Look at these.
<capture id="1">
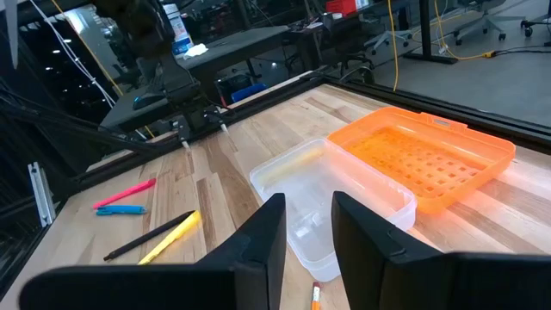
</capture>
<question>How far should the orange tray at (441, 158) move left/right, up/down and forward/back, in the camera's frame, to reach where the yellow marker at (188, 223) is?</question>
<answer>Left: 350 millimeters; down: 99 millimeters; forward: 52 millimeters.</answer>
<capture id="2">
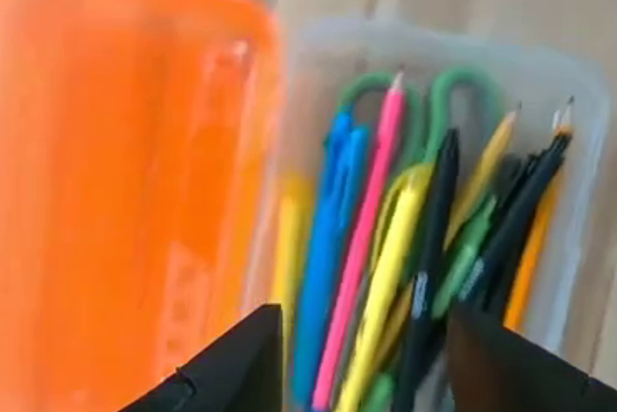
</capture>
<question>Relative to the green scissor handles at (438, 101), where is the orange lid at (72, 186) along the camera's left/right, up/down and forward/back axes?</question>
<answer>Left: 167 millimeters; down: 36 millimeters; forward: 12 millimeters.</answer>
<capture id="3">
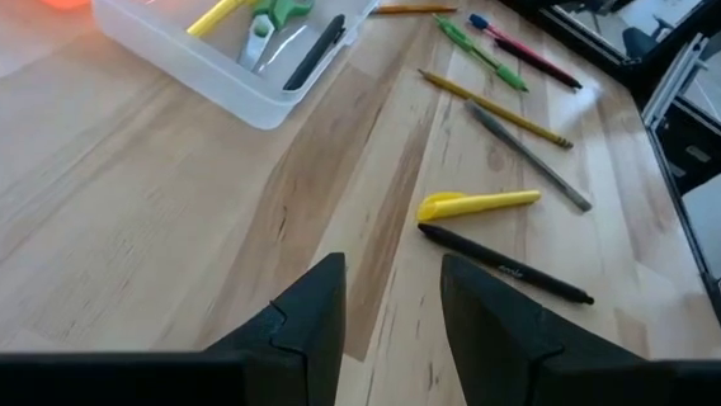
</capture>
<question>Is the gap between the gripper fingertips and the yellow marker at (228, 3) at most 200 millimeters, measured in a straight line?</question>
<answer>No.</answer>
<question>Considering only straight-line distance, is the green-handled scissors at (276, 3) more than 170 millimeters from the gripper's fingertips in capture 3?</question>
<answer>Yes.</answer>
